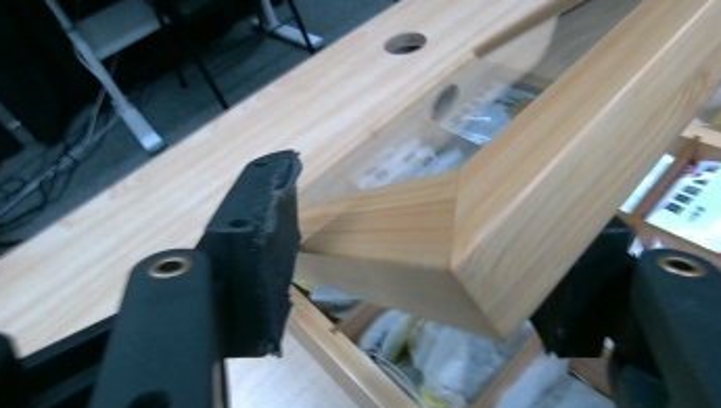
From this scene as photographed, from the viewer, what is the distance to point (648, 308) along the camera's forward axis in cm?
6.6

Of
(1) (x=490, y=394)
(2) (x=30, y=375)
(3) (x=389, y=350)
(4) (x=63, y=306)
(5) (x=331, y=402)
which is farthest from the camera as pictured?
(4) (x=63, y=306)

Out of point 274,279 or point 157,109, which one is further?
point 157,109

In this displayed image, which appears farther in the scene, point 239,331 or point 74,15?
point 74,15

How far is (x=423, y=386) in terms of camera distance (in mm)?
200

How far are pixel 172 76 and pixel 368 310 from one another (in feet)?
7.14

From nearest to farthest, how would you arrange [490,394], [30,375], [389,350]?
[30,375], [490,394], [389,350]

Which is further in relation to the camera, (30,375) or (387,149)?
(387,149)

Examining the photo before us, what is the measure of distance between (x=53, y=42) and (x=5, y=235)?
2.581 feet

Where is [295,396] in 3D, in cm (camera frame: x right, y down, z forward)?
(-3.9, 11.5, 27.2)

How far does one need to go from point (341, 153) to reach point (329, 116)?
0.18 meters

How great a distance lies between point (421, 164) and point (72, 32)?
5.956 feet

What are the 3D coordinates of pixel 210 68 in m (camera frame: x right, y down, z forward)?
(-0.689, -0.624, 2.081)

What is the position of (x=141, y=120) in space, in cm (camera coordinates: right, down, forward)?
(-87.5, -33.4, 181.3)

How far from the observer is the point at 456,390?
19.9 centimetres

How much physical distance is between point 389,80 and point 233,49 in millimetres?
1890

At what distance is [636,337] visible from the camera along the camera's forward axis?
71mm

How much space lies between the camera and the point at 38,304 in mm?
370

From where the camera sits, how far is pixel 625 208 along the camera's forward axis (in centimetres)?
23.3

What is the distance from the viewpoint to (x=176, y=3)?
60.25 inches

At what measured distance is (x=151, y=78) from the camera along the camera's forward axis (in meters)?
2.11

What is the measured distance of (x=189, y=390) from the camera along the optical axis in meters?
0.05

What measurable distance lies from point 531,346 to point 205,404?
0.564 ft
